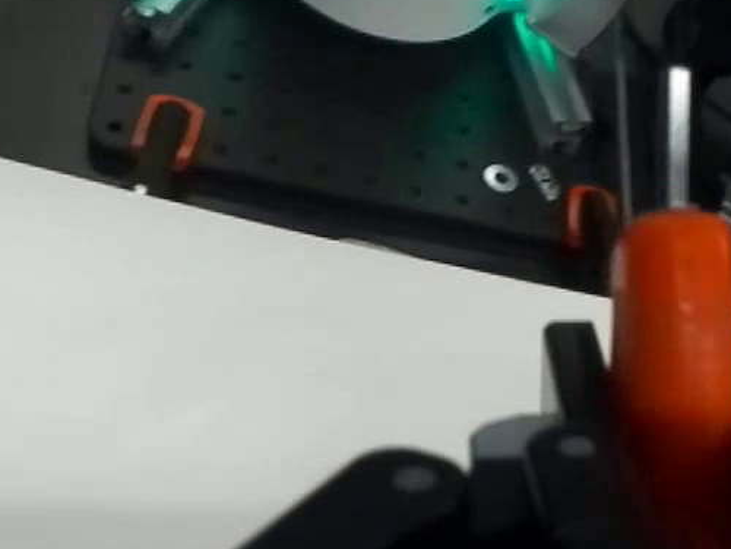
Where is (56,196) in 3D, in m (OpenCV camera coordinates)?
(-0.122, -0.030, 0.451)

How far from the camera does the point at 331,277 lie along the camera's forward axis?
0.461 meters

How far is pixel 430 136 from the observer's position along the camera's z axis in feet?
1.892

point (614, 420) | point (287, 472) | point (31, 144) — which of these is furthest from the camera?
point (31, 144)

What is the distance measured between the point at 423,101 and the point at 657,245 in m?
0.452

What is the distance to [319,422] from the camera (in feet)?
1.398

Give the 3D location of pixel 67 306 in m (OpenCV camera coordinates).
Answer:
(-0.113, 0.013, 0.432)

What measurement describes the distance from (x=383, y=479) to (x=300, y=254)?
34.7 centimetres

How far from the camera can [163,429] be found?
0.413 meters

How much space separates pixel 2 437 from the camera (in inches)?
15.76

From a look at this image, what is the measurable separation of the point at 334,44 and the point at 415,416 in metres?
0.251

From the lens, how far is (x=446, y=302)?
46.8 centimetres

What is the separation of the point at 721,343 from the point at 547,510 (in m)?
0.044

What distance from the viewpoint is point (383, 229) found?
54.4 centimetres

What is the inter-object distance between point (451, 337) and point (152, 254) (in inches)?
4.99

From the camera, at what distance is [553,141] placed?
0.587 metres

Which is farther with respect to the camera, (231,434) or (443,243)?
(443,243)

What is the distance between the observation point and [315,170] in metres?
0.542

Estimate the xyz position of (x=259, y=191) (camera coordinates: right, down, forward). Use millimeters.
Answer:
(-50, -40, 534)

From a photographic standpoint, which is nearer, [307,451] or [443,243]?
[307,451]

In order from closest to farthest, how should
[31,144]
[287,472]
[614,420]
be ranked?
[614,420]
[287,472]
[31,144]

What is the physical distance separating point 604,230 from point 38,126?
282 millimetres
